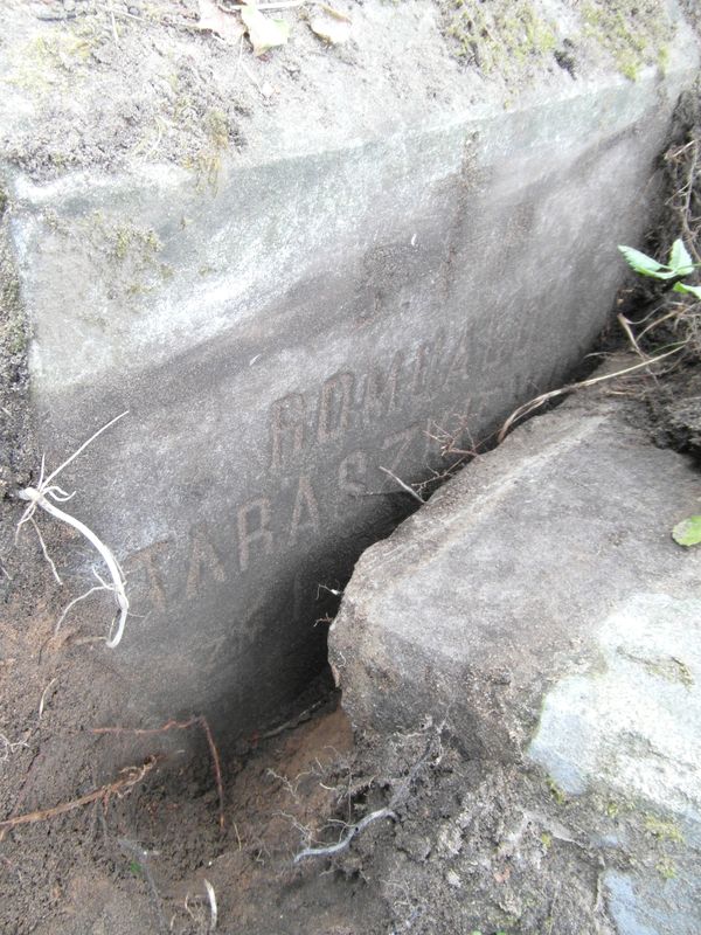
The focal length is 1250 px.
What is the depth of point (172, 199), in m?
0.664
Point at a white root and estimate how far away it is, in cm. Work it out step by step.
Position in the image: (97, 544)
Edge pixels: (43, 459), (118, 644)
Size in pixels = √((118 - 43)² + (644 - 459)²) = 200 px
Actual size ≈ 10.8 cm
Depth = focal length · actual size / size in pixels = 1250 · 10.8 / 200 = 67.5 cm
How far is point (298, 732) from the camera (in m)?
0.939
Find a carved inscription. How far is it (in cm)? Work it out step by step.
Position in the image: (337, 458)
Edge pixels: (151, 595), (512, 346)
Size in pixels = √((512 - 151)² + (595 - 346)²) = 439 px
Actual size ≈ 29.9 cm
Depth = focal length · actual size / size in pixels = 1250 · 29.9 / 439 = 85.1 cm
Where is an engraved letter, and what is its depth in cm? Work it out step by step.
Position in the image: (286, 429)
Edge pixels: (277, 469), (292, 393)
Size in pixels = √((292 - 277)² + (469 - 393)²) = 77 px
Actual size ≈ 4.9 cm
Depth = focal length · actual size / size in pixels = 1250 · 4.9 / 77 = 79.5 cm
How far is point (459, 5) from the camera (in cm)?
80.2
